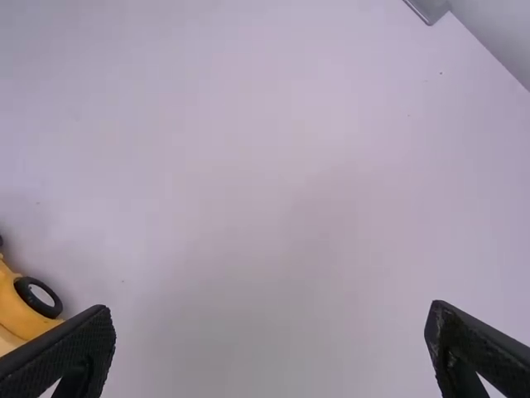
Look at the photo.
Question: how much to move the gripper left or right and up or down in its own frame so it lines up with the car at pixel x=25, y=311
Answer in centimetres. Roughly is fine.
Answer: 11 left and 4 down

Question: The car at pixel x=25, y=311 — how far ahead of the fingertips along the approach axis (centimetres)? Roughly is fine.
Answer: 4

